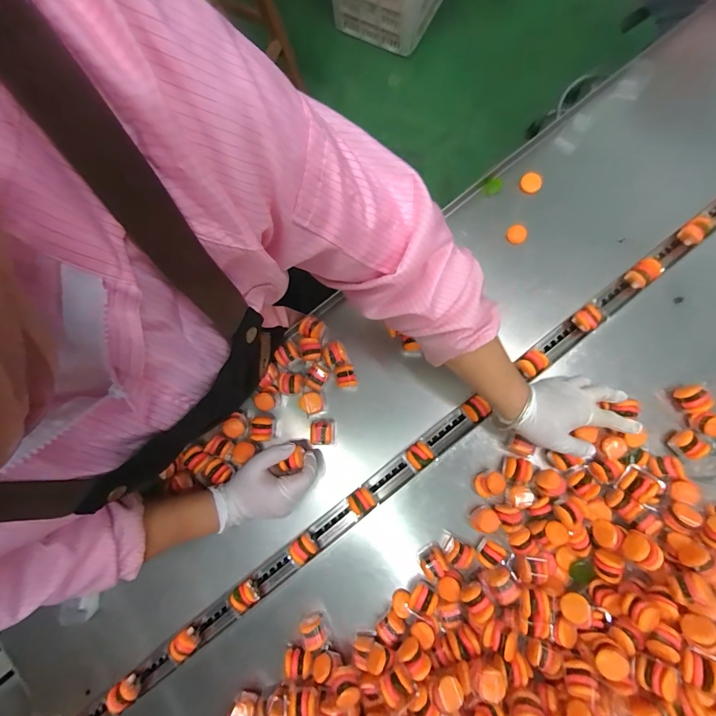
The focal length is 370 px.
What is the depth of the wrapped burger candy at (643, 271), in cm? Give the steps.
Edges: (627, 285), (659, 260)
Actual size ~ 5.7 cm
Apparent size = sqrt((659 - 627)**2 + (285 - 260)**2) = 41 px
Distance from the camera = focal length * actual size / apparent size = 370 * 5.7 / 41 = 51.4 cm
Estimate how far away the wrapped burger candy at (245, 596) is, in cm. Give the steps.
Edges: (231, 607), (256, 587)
Actual size ~ 4.5 cm
Apparent size = sqrt((256 - 231)**2 + (607 - 587)**2) = 32 px
Distance from the camera = focal length * actual size / apparent size = 370 * 4.5 / 32 = 52.0 cm
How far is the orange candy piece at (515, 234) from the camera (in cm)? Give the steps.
Edges: (505, 234), (527, 234)
Actual size ~ 3.2 cm
Apparent size = 527 - 505 = 22 px
Distance from the camera = focal length * actual size / apparent size = 370 * 3.2 / 22 = 53.8 cm
